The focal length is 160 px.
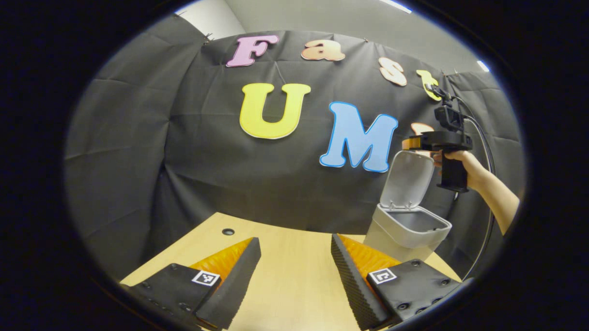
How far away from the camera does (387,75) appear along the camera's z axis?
19.46 inches

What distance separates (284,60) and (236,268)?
78.6cm

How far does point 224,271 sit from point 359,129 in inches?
24.93

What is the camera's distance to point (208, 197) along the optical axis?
701 mm

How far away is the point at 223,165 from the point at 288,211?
379 millimetres

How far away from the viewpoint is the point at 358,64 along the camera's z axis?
514 mm

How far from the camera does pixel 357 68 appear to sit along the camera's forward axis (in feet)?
1.707

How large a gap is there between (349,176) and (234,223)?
1.884ft

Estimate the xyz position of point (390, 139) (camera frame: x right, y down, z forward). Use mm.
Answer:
(406, -130, 560)

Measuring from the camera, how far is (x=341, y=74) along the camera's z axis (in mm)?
539

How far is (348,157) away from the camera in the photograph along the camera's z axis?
0.597 meters

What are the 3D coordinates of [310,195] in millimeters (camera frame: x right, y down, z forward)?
(69, 145, 644)

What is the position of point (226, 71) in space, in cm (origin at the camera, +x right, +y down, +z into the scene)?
(-33.5, -53.3, 58.4)

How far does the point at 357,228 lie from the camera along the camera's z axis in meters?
0.654

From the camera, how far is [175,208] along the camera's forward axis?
0.743 meters

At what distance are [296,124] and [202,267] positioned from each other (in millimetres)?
596

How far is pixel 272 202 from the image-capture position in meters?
0.666

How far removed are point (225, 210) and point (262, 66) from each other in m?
0.815
